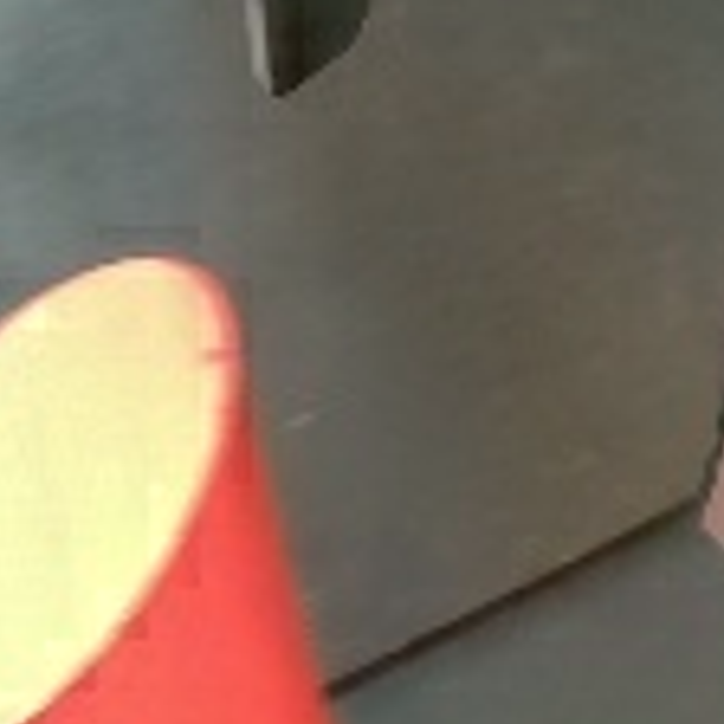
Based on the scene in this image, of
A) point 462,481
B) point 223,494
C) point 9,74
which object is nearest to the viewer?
point 223,494

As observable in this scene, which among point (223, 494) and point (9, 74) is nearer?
point (223, 494)

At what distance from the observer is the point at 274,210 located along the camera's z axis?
0.801ft

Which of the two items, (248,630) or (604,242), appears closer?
(248,630)

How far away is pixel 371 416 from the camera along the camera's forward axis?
25.1 cm

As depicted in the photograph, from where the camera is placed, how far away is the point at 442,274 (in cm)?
25.2

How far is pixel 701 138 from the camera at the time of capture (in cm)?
26.1

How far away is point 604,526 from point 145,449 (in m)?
0.18

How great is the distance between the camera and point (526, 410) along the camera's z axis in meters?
0.26

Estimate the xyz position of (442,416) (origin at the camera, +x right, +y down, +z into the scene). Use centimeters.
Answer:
(2.1, 1.1, 25.4)

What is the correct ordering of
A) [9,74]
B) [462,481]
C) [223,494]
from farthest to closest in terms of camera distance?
[462,481] > [9,74] > [223,494]

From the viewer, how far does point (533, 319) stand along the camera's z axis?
0.842 ft

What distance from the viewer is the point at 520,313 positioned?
256 millimetres

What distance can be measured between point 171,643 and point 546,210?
16.9 centimetres

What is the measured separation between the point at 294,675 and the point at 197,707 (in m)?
0.03

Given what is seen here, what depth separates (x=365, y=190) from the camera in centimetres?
24.7

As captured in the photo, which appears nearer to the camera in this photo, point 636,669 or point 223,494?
point 223,494

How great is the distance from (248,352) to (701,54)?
0.13 m

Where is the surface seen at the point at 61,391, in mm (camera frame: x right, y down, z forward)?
(-34, 3, 118)

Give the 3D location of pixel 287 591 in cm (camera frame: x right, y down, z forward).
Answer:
(-1.0, 2.4, 14.0)

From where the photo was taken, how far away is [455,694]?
0.841 ft

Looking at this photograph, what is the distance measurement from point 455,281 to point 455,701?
0.08 metres

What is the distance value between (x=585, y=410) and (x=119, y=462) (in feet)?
0.56
